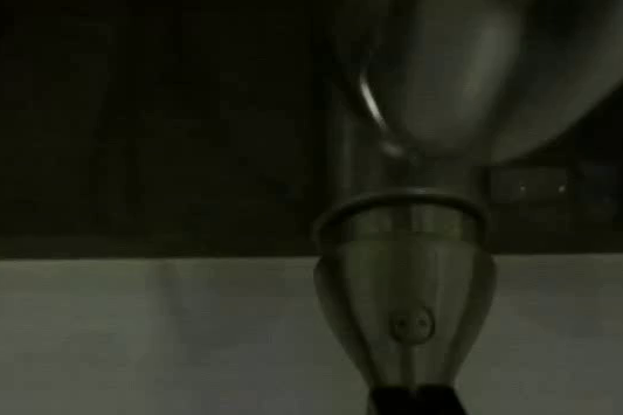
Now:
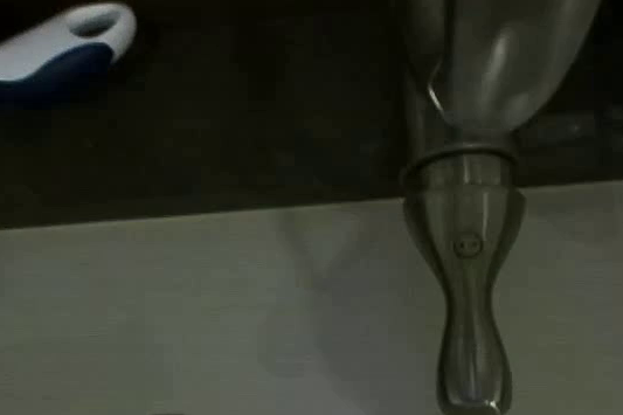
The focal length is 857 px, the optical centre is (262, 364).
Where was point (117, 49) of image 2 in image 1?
out of view
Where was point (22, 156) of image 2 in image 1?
out of view
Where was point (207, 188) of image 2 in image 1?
[56, 227]
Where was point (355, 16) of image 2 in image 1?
[269, 16]
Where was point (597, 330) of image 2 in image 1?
out of view
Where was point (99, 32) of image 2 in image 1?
out of view
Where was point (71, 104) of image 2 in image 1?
out of view
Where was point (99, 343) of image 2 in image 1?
out of view
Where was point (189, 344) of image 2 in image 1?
out of view
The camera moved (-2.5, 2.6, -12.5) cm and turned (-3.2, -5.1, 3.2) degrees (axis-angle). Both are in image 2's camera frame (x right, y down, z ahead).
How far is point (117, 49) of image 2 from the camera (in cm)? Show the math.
Match in image 1: out of view, so can't triangulate
Depth ≈ 43.6 cm
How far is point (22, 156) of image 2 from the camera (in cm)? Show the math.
Match in image 1: out of view, so can't triangulate
Depth ≈ 48.8 cm
